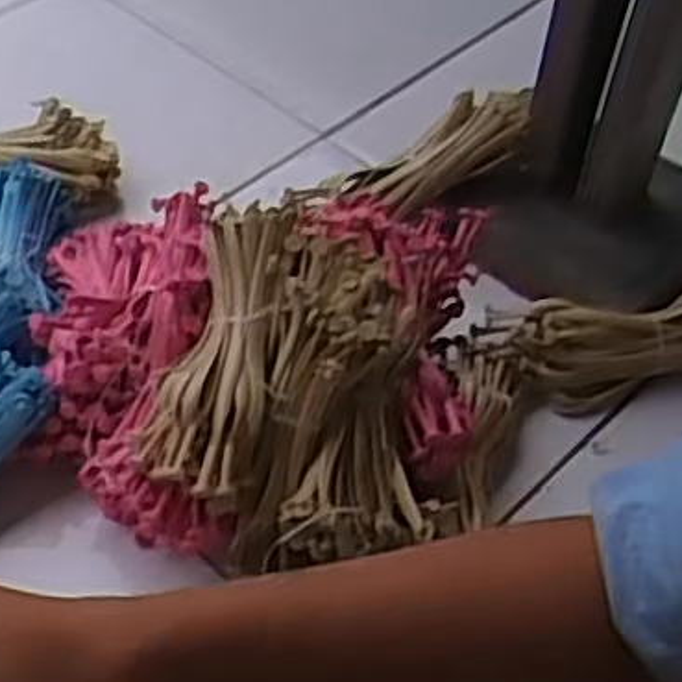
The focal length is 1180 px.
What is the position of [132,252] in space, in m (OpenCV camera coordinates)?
(-0.165, -0.070, 0.929)

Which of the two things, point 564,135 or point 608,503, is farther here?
point 564,135

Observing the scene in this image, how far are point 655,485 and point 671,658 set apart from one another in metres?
0.054

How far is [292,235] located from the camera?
2.641 ft

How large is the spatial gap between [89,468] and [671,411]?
0.442m

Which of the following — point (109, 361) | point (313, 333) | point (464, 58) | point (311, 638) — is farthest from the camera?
point (464, 58)

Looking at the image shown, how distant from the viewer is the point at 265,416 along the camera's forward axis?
0.753m

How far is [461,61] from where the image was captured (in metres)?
1.205

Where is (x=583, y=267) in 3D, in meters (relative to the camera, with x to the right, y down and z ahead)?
(0.202, -0.062, 0.988)

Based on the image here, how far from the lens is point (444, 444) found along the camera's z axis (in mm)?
789

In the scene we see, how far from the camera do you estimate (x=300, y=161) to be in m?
1.102

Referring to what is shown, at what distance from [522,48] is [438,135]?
285 mm

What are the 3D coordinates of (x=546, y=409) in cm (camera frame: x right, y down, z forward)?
(15.7, 5.2, 91.3)

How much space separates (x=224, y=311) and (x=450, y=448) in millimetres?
175

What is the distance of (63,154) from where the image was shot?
102.3 centimetres

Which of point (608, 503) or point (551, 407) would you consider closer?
point (608, 503)

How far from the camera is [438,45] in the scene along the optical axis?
212.0 cm

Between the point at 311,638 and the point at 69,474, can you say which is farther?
the point at 69,474

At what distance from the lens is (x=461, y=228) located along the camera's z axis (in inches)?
35.57

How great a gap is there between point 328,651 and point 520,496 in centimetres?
53.7

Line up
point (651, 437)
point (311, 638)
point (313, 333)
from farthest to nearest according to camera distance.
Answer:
point (651, 437)
point (313, 333)
point (311, 638)

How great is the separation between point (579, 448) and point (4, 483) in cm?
42.3

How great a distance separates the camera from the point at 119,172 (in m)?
1.021
